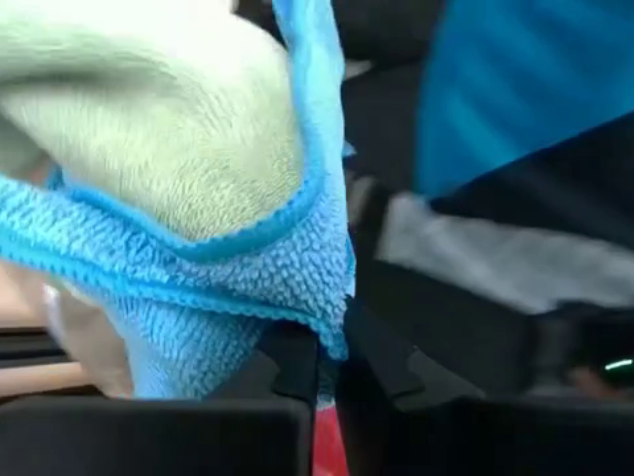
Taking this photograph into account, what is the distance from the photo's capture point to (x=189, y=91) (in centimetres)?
11.0

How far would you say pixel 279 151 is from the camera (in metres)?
0.109

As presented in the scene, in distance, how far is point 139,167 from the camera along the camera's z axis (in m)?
0.104

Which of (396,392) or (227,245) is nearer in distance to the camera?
(396,392)

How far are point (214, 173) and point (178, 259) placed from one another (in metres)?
0.024

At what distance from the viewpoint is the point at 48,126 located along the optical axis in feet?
0.349

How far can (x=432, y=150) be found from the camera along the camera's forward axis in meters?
0.715

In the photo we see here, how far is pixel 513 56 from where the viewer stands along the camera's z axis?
0.593 meters

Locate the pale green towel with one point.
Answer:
(165, 147)

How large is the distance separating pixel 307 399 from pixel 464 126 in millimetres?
675

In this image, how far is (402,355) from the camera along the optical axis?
73mm

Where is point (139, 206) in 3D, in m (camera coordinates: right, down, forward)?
(-0.043, -0.007, 0.100)

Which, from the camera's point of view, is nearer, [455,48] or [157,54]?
[157,54]

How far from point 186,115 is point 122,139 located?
0.69 inches

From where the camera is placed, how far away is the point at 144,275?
0.298 feet

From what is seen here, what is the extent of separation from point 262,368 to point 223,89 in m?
0.077

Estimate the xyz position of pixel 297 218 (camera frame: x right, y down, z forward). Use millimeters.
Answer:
(-4, -4, 93)

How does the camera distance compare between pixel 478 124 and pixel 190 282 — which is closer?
pixel 190 282
